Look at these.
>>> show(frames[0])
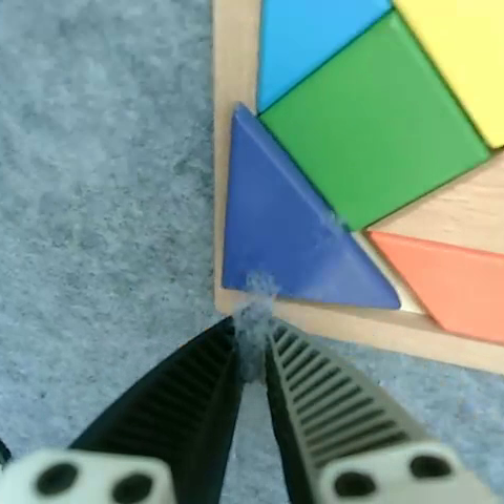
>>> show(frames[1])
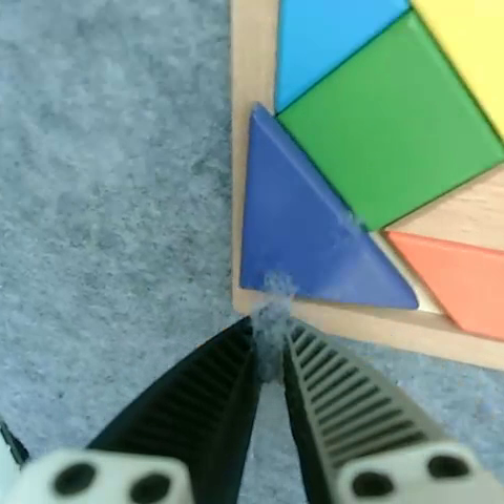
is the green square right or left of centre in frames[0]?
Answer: right
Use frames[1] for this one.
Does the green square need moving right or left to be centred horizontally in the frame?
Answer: left
